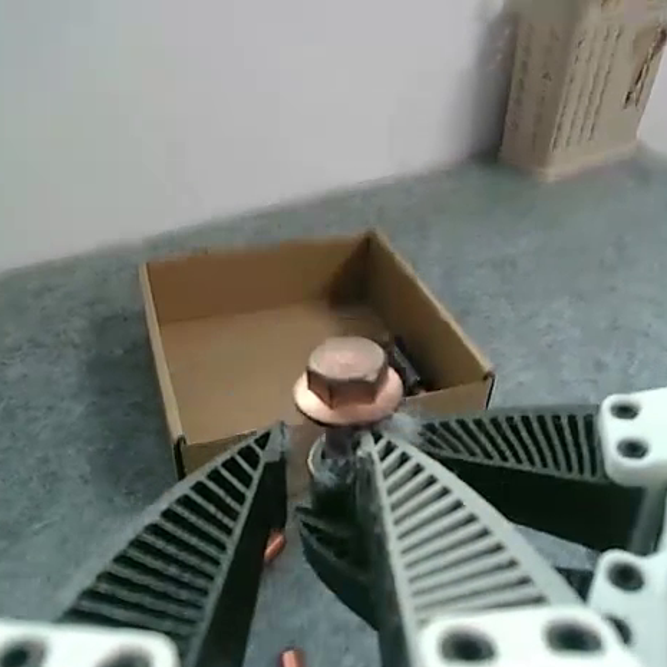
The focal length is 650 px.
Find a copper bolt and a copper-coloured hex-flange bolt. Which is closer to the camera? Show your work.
Copper bolt: at (291, 659), depth ≈ 23.9 cm
Copper-coloured hex-flange bolt: at (349, 386), depth ≈ 11.4 cm
Comparison: 11.4 < 23.9
Closer to the camera: copper-coloured hex-flange bolt
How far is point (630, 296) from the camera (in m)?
0.455
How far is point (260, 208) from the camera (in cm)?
54.3
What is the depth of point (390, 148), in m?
0.582
